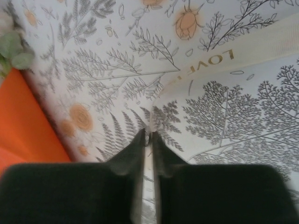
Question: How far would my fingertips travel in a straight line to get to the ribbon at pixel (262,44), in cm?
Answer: 10.3

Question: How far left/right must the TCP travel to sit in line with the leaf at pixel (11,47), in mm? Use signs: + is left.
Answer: +169

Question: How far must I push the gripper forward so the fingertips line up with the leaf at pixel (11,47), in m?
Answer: 0.122

